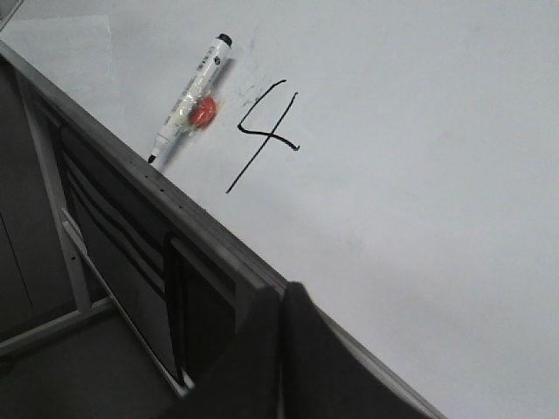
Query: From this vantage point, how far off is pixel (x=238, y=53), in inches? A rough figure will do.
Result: 16 in
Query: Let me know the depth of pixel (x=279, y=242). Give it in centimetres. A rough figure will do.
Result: 29 cm
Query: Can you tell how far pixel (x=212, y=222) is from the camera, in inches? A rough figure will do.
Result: 13 in
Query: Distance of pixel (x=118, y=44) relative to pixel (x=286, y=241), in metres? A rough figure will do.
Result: 0.38 m
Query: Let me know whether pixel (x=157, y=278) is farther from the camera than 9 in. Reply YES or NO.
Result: YES
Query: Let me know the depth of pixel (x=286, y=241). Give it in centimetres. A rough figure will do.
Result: 29 cm
